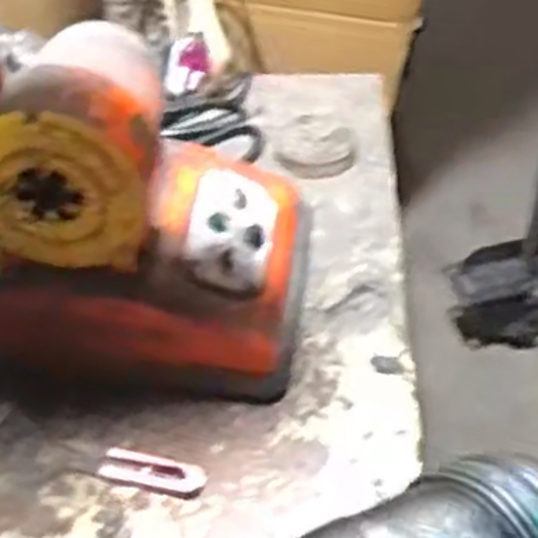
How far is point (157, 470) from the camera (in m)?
0.61
